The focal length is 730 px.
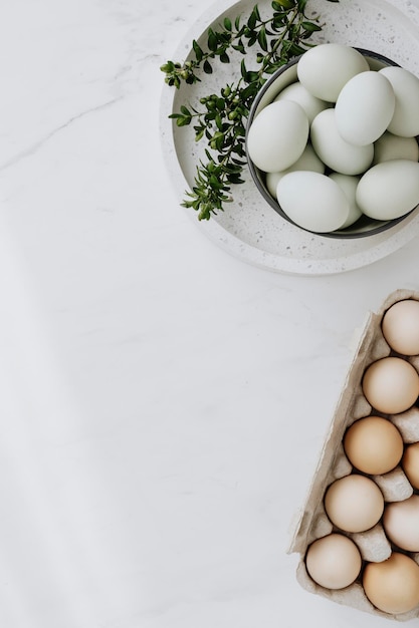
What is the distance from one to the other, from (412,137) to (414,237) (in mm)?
146

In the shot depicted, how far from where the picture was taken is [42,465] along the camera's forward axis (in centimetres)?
97

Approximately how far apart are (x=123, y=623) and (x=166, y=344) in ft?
1.24

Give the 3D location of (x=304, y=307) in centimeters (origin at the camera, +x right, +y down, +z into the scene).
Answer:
(12, -1, 94)

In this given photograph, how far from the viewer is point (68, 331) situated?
0.97 metres

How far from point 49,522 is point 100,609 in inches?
5.3

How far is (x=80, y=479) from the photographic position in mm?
971

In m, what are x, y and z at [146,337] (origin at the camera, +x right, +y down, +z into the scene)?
(-0.08, 0.03, 0.96)

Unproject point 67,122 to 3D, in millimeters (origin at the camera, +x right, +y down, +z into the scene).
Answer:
(-183, -247, 943)

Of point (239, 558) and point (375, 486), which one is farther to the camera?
point (239, 558)

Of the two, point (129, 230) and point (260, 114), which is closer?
point (260, 114)

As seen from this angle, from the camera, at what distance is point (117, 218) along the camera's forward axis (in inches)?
37.4

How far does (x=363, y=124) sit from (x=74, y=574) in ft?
2.22

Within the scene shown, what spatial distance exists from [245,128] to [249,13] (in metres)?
0.15

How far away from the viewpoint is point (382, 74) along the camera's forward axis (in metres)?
0.75

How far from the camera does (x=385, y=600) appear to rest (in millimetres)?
802

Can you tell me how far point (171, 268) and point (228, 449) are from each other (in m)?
0.25

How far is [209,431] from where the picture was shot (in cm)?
96

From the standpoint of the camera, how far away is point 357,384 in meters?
0.83

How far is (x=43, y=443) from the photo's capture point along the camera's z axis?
968mm

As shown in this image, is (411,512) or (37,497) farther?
(37,497)
